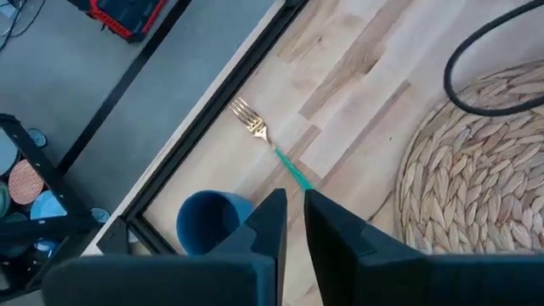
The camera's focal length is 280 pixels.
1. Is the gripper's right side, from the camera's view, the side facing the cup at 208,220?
no
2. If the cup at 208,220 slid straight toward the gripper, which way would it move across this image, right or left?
right
